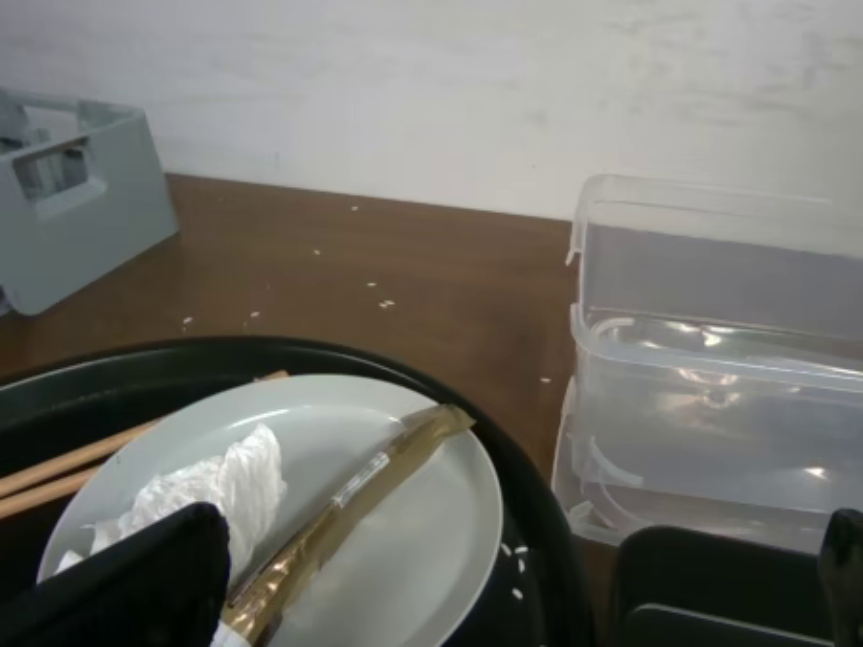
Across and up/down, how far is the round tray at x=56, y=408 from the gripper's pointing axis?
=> Left by 26.1 cm, then down by 12.2 cm
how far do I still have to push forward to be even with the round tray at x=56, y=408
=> 21.6 cm
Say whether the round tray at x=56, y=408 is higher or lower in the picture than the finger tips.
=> Higher
